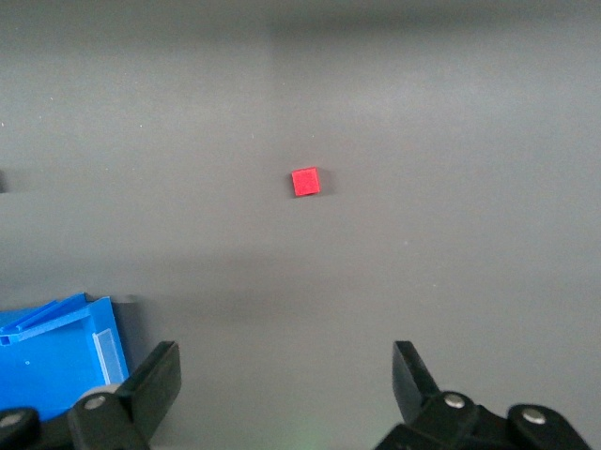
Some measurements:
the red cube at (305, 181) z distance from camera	54.7 cm
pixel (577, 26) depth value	49.5 cm
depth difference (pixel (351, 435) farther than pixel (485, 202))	10.2 cm
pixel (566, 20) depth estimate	49.5 cm
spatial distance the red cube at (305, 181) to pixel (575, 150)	39.9 cm
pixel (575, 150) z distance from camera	52.9 cm
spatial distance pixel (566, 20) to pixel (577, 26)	1.7 cm
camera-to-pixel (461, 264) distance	57.6 cm
